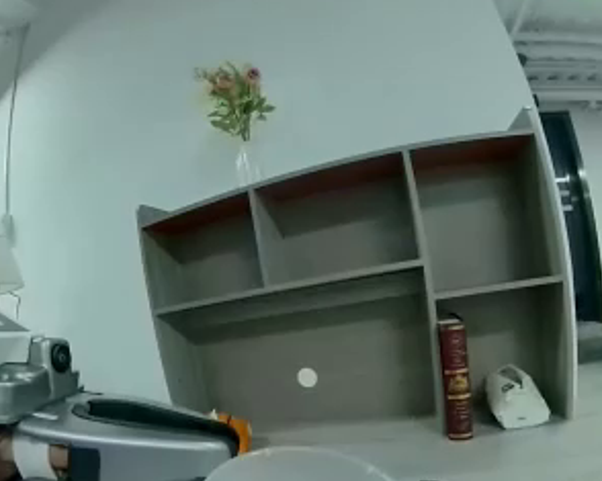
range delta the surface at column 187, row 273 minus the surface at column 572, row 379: 41.2 centimetres.
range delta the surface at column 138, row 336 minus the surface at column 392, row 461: 43.5 centimetres.
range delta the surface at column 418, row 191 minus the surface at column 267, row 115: -12.9 centimetres.
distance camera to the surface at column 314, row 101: 78.9 centimetres.
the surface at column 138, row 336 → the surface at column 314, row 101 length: 82.0 centimetres.
